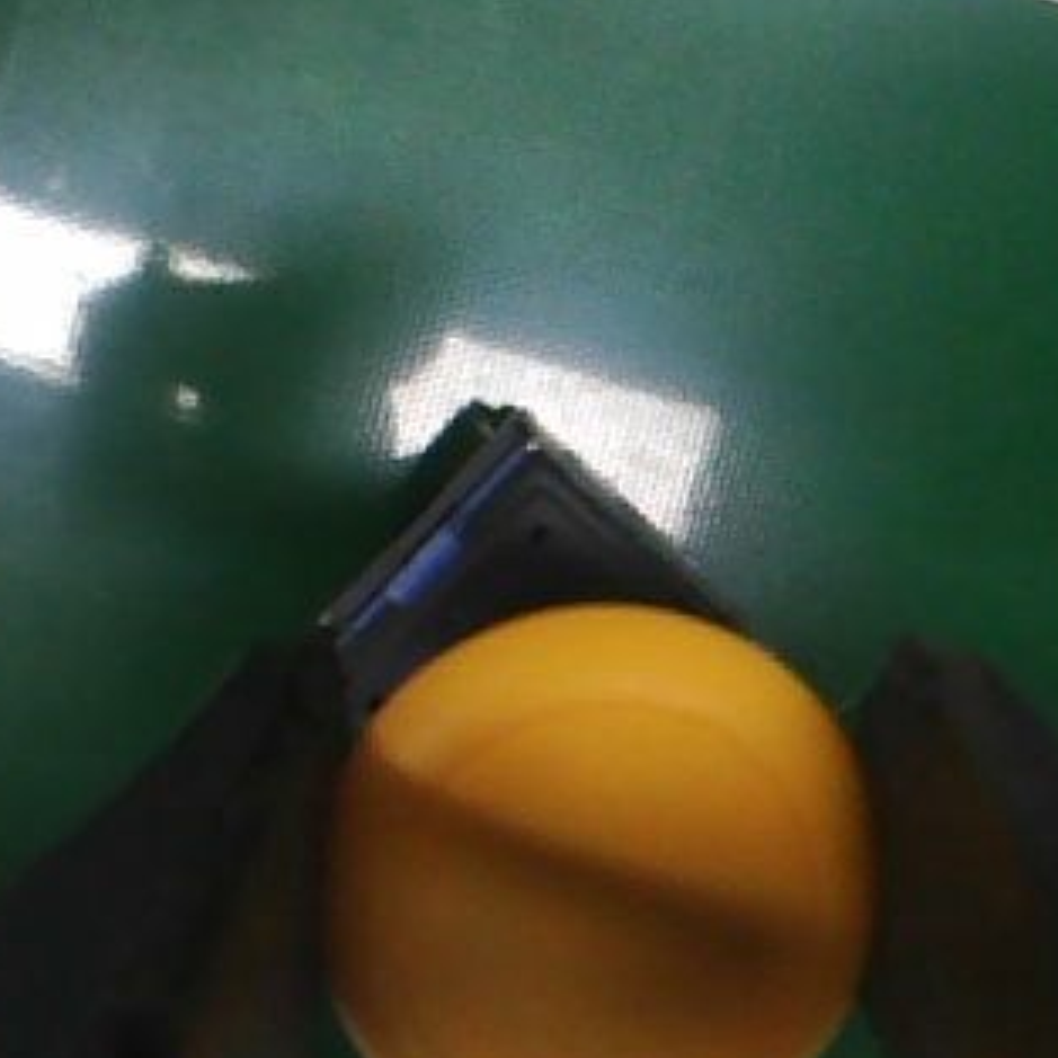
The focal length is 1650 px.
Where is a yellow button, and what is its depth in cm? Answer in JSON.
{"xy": [596, 927], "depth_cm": 11.8}
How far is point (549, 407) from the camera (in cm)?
18.6
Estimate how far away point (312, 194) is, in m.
0.181
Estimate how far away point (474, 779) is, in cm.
11.9
